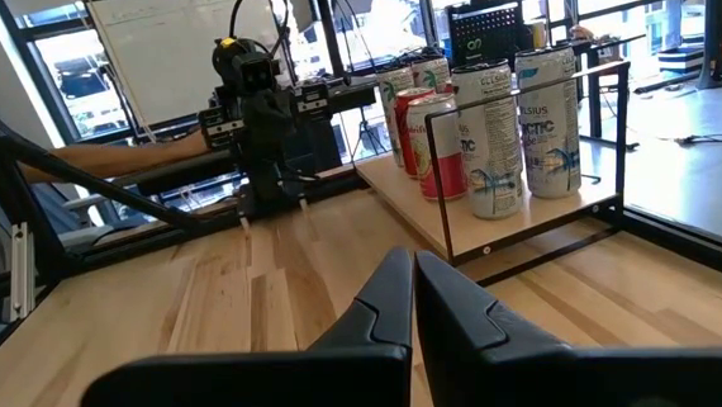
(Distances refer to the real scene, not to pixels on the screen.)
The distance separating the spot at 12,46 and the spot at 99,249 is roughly 127.0 inches.
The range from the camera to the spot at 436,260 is 3.7 inches.
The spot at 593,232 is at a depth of 17.3 inches.
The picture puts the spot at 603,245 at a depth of 16.4 inches.
